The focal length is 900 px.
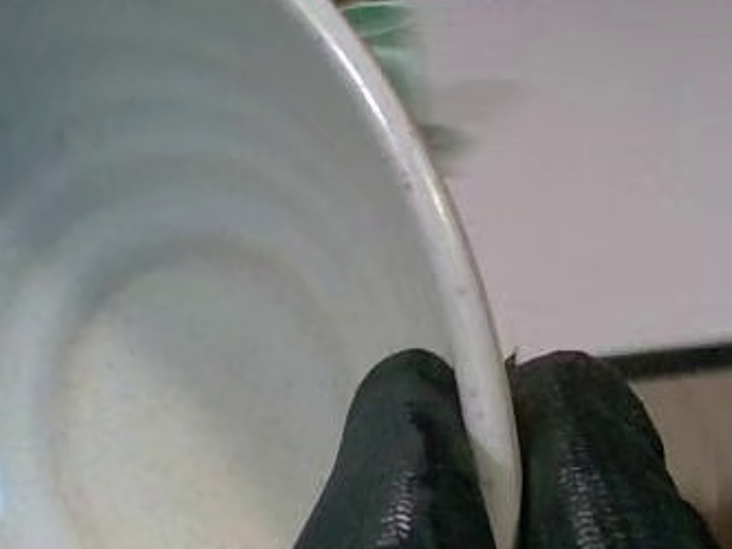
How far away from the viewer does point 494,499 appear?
70mm

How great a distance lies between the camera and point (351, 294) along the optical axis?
0.116m

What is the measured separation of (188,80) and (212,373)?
0.044 metres

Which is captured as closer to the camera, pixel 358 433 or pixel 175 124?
pixel 358 433

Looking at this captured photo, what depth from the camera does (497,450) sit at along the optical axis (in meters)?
0.072

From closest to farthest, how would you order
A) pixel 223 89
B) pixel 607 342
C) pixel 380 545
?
pixel 380 545
pixel 223 89
pixel 607 342

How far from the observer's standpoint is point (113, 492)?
0.484ft

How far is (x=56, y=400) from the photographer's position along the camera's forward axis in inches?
6.00

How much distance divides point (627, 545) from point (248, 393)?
0.080m

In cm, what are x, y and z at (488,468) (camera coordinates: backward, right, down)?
(-7.1, 1.0, 1.6)

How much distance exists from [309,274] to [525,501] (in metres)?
0.058

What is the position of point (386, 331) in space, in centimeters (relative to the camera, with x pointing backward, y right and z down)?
(-11.0, 0.3, 0.7)

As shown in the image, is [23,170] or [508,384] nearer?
[508,384]

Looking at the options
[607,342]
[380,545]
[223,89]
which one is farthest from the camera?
[607,342]

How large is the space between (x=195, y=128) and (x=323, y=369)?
3.8 centimetres

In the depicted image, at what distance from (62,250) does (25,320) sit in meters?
0.014

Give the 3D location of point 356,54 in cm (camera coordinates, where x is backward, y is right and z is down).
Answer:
(-8.1, -0.1, -1.9)

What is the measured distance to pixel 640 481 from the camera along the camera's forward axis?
68 mm

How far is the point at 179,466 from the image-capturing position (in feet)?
0.467

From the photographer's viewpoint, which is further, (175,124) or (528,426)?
(175,124)

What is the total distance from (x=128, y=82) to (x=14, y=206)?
0.035 metres

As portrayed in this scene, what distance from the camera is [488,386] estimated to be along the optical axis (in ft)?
0.244

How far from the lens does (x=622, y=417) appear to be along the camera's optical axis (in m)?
0.075
